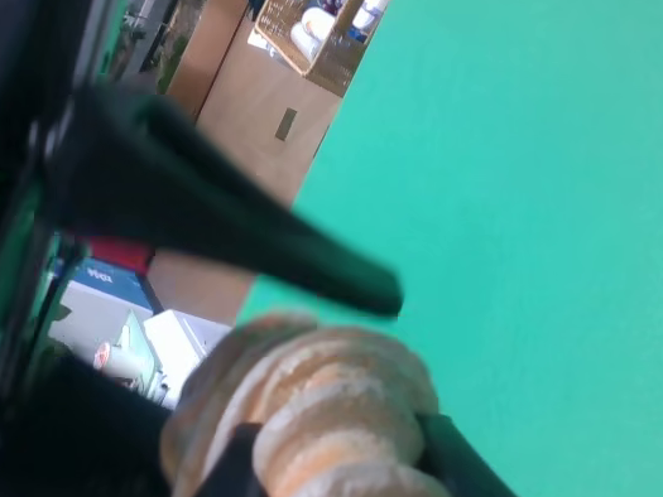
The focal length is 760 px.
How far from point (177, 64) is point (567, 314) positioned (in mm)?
3759

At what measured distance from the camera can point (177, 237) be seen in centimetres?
16.3

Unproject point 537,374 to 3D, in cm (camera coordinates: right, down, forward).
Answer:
(11.4, 6.9, 42.5)

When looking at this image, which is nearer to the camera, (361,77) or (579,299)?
(579,299)

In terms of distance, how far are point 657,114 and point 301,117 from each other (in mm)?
2542

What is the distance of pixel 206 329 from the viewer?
1.877 metres

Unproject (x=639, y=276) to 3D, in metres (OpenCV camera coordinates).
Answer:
(0.159, 0.015, 0.400)

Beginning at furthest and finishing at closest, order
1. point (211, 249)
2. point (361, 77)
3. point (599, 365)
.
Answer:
point (361, 77)
point (599, 365)
point (211, 249)

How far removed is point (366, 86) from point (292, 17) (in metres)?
0.926

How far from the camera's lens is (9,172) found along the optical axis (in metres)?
0.148

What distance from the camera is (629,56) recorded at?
47.9 cm

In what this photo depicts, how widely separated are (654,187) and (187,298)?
2811 mm

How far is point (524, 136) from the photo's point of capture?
52.6 centimetres

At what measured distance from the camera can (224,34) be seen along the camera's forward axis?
388.6 centimetres

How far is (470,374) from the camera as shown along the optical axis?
467mm

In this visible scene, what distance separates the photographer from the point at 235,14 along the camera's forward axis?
3.870 metres

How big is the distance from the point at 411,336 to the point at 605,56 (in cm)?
22.1

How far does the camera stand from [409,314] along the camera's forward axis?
1.781 ft

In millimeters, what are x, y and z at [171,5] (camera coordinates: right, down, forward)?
(-872, -1319, 4175)

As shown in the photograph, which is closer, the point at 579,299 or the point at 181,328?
the point at 579,299

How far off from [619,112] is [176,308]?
2.845 meters

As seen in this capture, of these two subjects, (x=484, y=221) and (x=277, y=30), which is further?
(x=277, y=30)

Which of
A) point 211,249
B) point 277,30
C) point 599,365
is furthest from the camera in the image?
point 277,30
